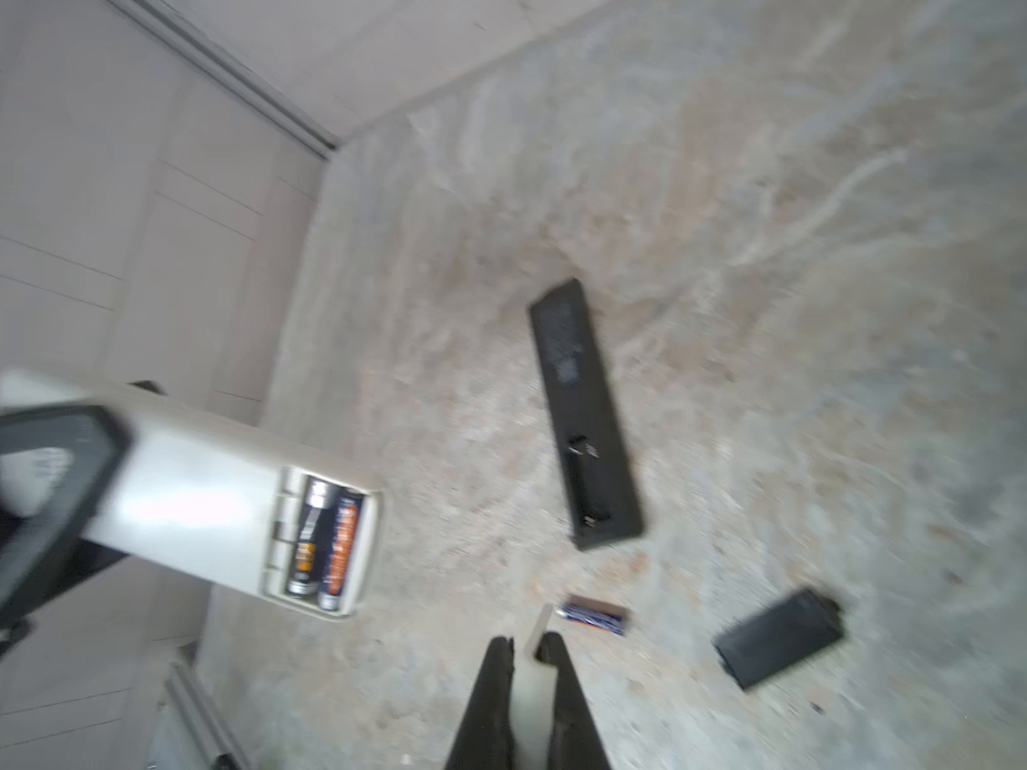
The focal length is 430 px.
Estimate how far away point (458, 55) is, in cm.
47.2
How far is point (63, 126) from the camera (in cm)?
48.7
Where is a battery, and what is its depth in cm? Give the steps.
Pixel: (347, 501)
Endpoints: (327, 610), (351, 492)
Apparent size = √((351 − 327)² + (610 − 492)²) = 120 px
Actual size ≈ 4.1 cm
Depth = focal length × actual size ÷ apparent size = 430 × 4.1 ÷ 120 = 14.7 cm
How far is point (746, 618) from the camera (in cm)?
22.0
